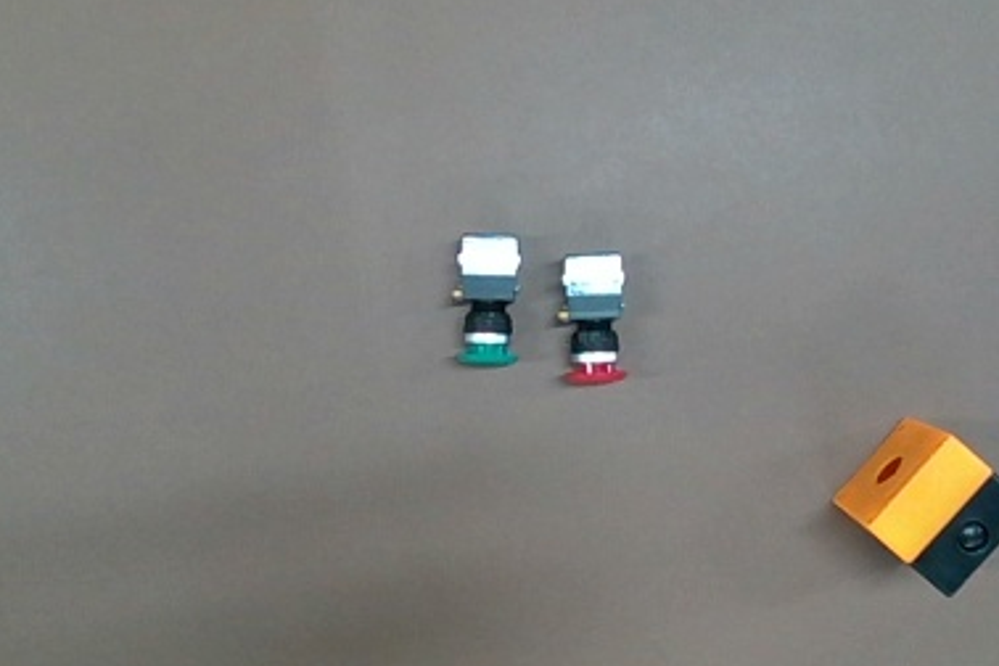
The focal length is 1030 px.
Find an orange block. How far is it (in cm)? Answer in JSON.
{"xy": [905, 495], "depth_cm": 57.7}
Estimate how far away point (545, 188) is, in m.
0.633
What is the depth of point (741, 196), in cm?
63.5
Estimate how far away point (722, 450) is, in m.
0.650
